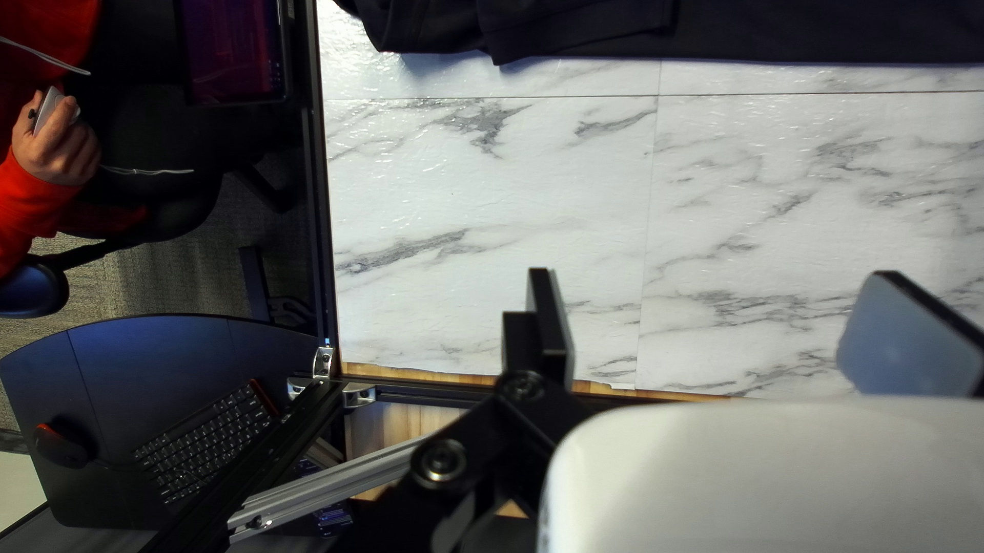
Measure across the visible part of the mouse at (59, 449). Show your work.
True span ≈ 9.8 cm
Edge pixels: (33, 433), (84, 465)
Span in the image = sqrt((84 - 33)^2 + (465 - 433)^2) = 60 px
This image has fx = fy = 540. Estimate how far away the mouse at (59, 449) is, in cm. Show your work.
Distance = focal length * true span / span in the image = 540 * 9.8 / 60 = 88.2 cm
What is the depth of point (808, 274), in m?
0.479
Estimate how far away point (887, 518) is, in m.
0.063
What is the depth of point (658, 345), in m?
0.518
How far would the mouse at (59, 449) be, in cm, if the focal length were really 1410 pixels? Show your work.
Distance = focal length * true span / span in the image = 1410 * 9.8 / 60 = 230.3 cm
